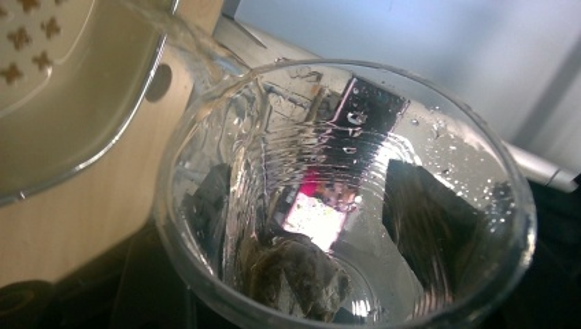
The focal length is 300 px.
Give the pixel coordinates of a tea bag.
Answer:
[295, 278]

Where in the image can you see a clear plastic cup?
(343, 199)

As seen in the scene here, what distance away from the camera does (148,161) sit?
15.66 inches
